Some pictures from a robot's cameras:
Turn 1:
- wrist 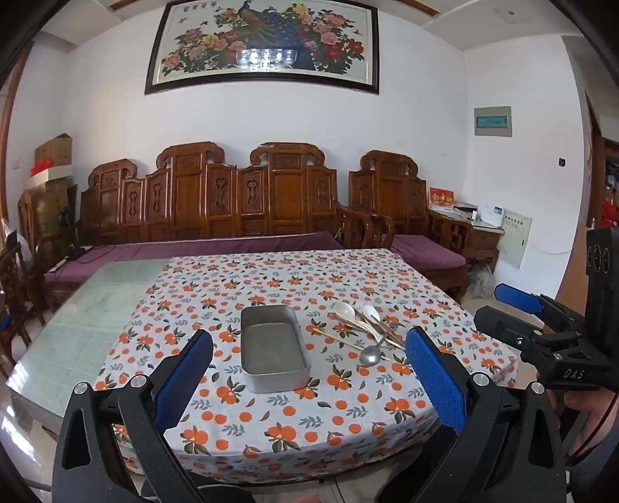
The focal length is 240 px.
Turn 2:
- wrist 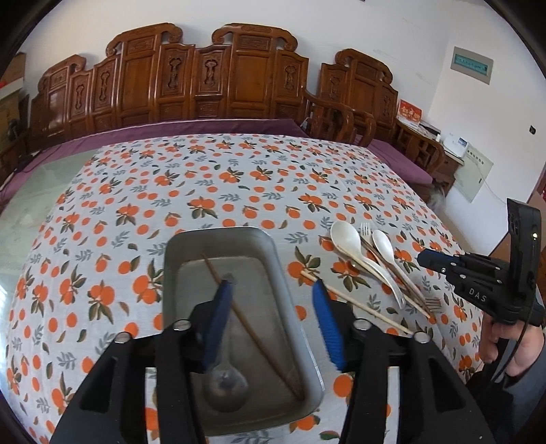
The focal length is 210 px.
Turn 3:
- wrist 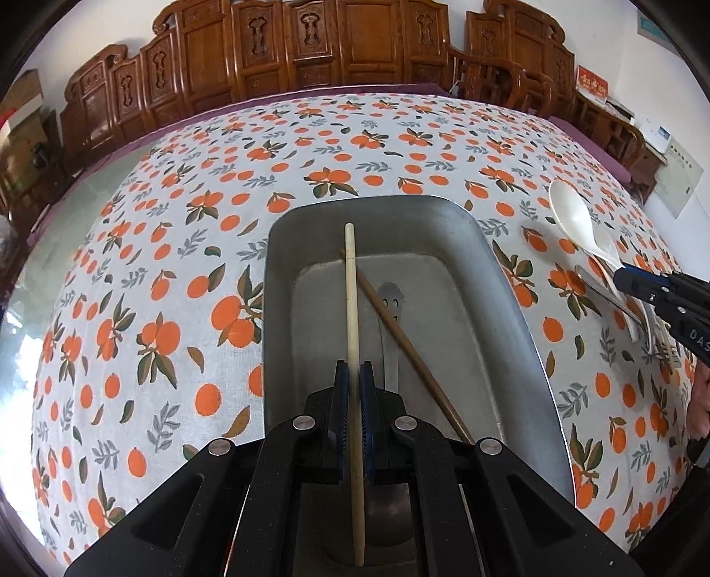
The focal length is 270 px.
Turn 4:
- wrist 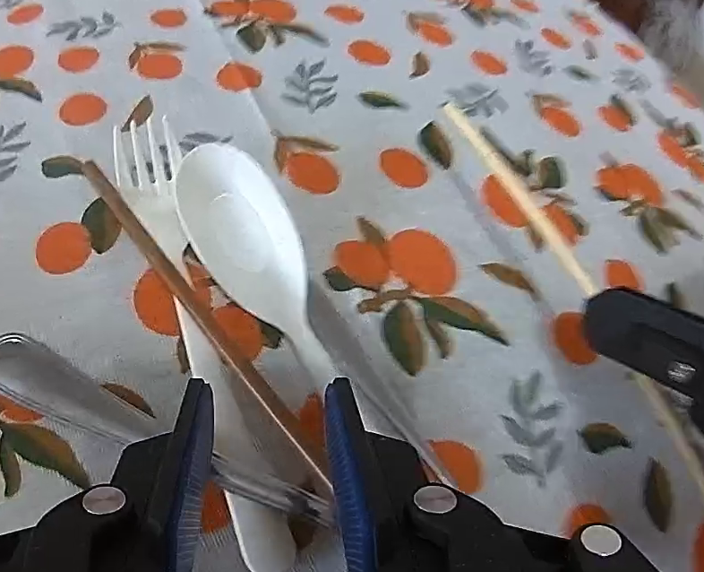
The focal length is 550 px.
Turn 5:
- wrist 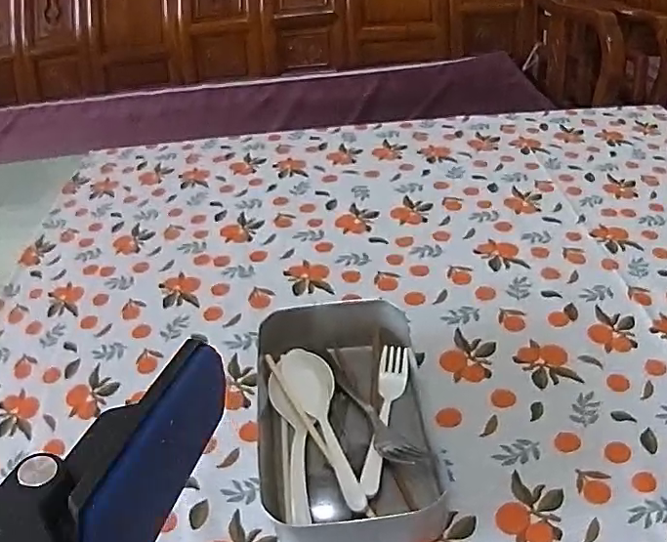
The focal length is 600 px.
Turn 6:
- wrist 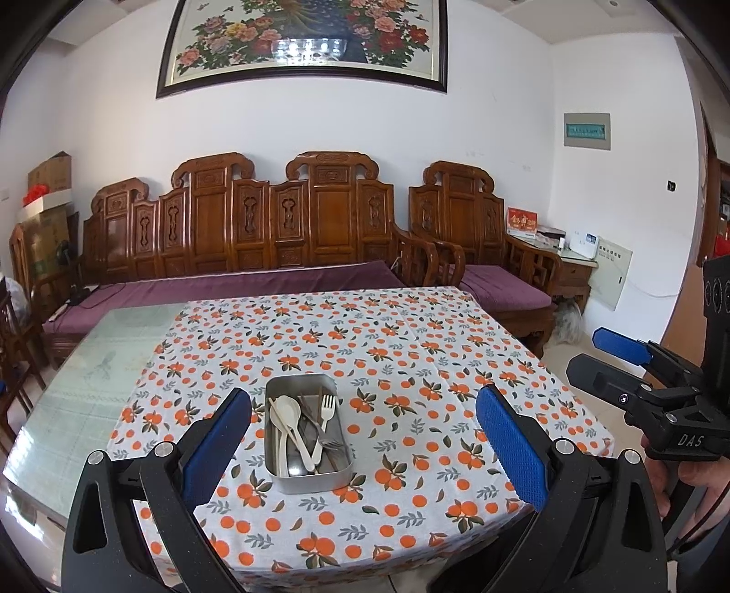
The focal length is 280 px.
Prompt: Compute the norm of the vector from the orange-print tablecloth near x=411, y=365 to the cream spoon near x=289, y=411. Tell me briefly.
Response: Roughly 29.4 centimeters in a straight line.

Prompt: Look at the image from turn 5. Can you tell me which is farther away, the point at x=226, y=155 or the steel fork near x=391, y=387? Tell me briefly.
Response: The point at x=226, y=155 is the farther one.

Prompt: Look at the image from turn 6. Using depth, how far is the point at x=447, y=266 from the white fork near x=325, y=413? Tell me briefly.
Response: Just about 96.4 centimeters.

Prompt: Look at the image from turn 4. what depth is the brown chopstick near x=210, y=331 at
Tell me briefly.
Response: 16.0 centimeters.

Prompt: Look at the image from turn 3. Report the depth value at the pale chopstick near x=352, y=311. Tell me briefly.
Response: About 14.3 centimeters.

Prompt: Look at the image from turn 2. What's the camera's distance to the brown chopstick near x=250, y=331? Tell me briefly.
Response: Roughly 21.2 centimeters from the viewpoint.

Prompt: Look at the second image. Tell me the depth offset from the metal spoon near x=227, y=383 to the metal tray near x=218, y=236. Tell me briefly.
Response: It's 8.2 centimeters deeper.

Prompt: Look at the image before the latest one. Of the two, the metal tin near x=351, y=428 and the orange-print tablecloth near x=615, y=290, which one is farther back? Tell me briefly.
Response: I think the orange-print tablecloth.

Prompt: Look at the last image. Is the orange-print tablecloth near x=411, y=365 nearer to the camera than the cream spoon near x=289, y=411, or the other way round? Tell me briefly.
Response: That's the cream spoon.

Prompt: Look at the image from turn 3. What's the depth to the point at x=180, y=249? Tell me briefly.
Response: Roughly 21.8 centimeters from the viewpoint.

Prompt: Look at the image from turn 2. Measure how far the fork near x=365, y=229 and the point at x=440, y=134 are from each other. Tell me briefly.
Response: Roughly 190.4 centimeters in a straight line.

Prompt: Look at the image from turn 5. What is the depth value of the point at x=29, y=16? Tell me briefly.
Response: Maybe 143.8 centimeters.

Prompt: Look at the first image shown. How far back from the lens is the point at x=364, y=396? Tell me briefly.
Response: Approximately 37.6 centimeters.

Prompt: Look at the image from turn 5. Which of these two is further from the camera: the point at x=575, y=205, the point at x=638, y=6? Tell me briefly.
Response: That would be the point at x=638, y=6.

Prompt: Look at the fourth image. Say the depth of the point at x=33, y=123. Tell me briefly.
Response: I'd estimate 19.3 centimeters.

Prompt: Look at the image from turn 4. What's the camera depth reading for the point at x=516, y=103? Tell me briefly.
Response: It's about 25.9 centimeters away.

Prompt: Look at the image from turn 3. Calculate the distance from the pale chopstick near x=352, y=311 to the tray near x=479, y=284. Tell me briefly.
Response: About 8.2 centimeters.

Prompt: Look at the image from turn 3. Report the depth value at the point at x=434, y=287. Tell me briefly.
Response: Maybe 18.7 centimeters.

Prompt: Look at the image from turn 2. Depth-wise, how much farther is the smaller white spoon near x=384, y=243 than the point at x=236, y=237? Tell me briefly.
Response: The gap is 7.6 centimeters.

